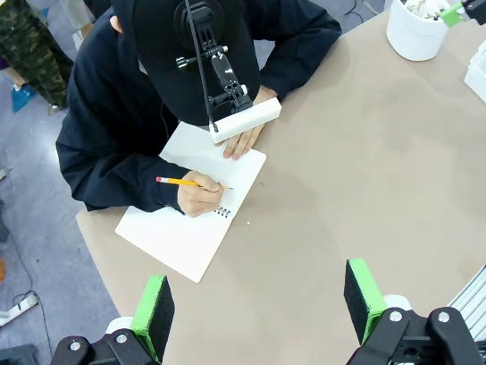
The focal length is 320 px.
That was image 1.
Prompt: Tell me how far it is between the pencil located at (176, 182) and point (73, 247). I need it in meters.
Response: Taking depth into account, the pencil located at (176, 182) and point (73, 247) are 1.369 metres apart.

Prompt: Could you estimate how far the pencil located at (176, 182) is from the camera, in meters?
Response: The pencil located at (176, 182) has a depth from the camera of 0.556 metres.

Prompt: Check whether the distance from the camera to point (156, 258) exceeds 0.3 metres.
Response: Yes

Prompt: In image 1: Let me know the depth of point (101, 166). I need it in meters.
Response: The camera sees point (101, 166) at a depth of 0.589 metres.

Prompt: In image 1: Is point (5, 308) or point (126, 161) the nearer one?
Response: Of point (5, 308) and point (126, 161), nearest the camera position is point (126, 161).

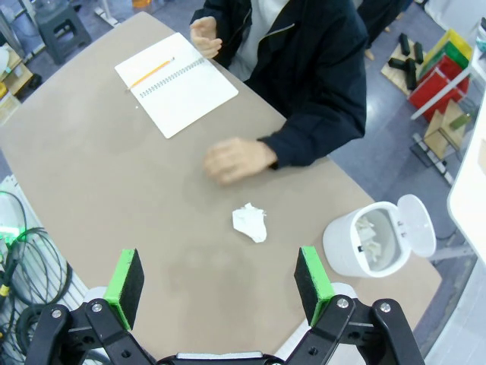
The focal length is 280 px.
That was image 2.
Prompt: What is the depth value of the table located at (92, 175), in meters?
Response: Looking through the camera, the table located at (92, 175) is about 0.566 metres away.

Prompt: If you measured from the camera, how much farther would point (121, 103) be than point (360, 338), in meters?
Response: The depth gap between point (360, 338) and the farther point (121, 103) is 0.531 metres.

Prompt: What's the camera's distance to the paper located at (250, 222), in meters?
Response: Measured from the camera, the paper located at (250, 222) is 0.569 metres away.

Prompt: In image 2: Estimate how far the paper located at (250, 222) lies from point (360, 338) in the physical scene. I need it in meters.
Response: As the crow flies, point (360, 338) to the paper located at (250, 222) is 0.482 metres.

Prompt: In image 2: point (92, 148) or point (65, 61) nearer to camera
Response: Of point (92, 148) and point (65, 61), nearest the camera position is point (92, 148).

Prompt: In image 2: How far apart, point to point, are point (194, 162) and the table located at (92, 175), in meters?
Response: The segment joining point (194, 162) and the table located at (92, 175) has a length of 0.242 metres.

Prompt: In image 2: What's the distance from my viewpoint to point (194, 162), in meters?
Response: Point (194, 162) appears at a camera distance of 0.599 metres.

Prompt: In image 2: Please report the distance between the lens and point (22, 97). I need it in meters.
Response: Looking through the camera, point (22, 97) is about 1.487 metres away.

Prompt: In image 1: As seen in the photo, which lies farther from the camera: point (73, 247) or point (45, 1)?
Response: Comparing point (45, 1) and point (73, 247), the more distant object is point (45, 1).

